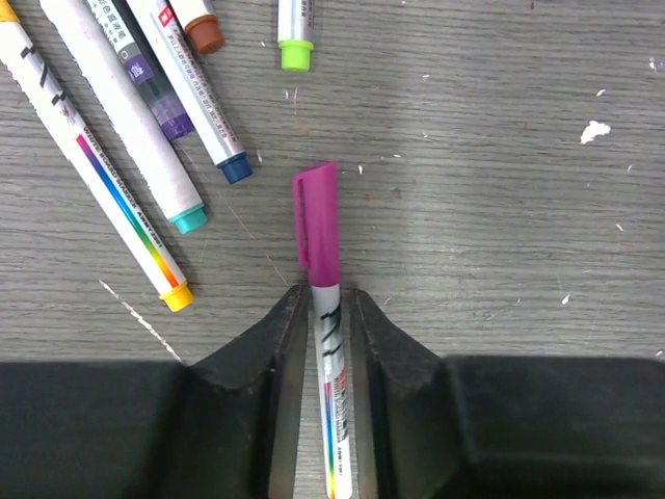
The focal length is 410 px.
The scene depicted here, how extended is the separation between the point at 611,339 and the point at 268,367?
0.151 meters

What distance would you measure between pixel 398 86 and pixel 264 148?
49 mm

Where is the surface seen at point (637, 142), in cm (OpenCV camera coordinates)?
(10.8, -3.8, 14.3)

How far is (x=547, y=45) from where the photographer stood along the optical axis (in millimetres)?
133

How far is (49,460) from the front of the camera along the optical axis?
0.030 meters

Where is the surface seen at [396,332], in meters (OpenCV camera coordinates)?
(0.016, 0.020, 0.101)

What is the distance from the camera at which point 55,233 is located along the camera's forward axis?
0.141 m

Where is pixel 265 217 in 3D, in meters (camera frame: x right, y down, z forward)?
(-0.024, -0.012, 0.144)

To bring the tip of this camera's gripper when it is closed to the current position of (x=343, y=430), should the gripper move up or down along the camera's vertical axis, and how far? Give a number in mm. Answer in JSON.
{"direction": "down", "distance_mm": 54}

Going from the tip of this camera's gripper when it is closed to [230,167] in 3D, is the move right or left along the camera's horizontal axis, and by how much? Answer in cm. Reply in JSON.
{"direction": "left", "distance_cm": 3.1}

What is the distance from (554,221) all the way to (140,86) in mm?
148

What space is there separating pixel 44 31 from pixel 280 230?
3.77 inches

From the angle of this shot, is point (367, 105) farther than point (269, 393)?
Yes

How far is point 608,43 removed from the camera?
0.134 meters

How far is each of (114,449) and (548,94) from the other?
156 mm

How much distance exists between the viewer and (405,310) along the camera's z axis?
6.10 inches

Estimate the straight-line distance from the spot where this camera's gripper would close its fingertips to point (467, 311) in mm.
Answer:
55

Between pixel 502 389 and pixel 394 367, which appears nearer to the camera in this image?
pixel 502 389

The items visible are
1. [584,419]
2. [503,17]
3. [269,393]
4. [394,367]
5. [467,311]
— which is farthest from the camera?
[467,311]

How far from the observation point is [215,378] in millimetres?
69

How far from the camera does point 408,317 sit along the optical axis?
156 mm

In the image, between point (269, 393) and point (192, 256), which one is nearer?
point (269, 393)

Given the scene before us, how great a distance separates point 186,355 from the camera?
15.6cm

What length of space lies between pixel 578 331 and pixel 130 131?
7.03 inches

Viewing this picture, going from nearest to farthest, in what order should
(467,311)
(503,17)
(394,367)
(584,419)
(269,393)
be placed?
(584,419), (269,393), (394,367), (503,17), (467,311)

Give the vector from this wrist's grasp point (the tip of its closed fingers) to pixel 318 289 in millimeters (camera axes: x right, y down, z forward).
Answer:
(-3, -4, -8)

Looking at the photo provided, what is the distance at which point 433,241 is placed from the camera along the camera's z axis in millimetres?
149
